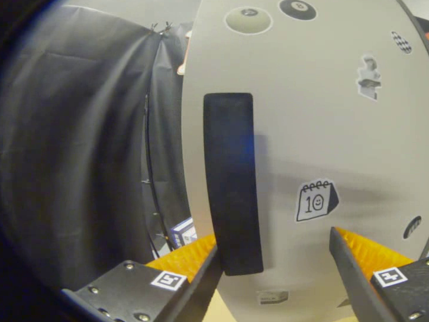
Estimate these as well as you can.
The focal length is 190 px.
The surface at x=122, y=127 has a depth from the camera of eighty-two centimetres.
The camera is separated from the surface at x=173, y=149 by eighty-seven centimetres.
The camera sees the surface at x=186, y=266 at a depth of ten centimetres.
The surface at x=182, y=194 is at a depth of eighty-seven centimetres.
Comparing how far the surface at x=144, y=217 and the surface at x=225, y=224 are from the camera, the farther is the surface at x=144, y=217.
The z-distance from the camera to the surface at x=364, y=281 is six centimetres.
Taking depth into account, the surface at x=173, y=149 and the surface at x=122, y=127 are twenty-eight centimetres apart.
